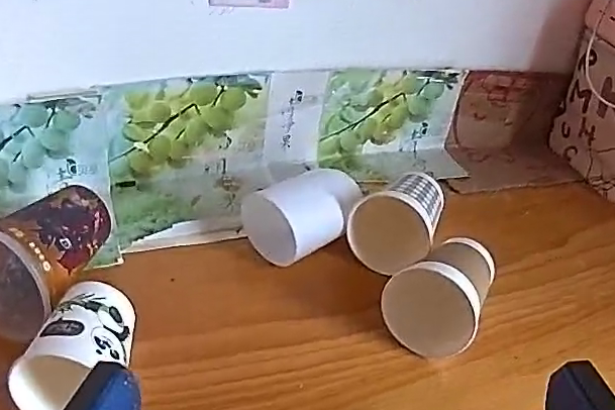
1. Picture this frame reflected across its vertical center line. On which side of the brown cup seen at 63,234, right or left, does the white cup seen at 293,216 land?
left
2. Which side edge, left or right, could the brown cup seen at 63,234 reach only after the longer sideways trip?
right
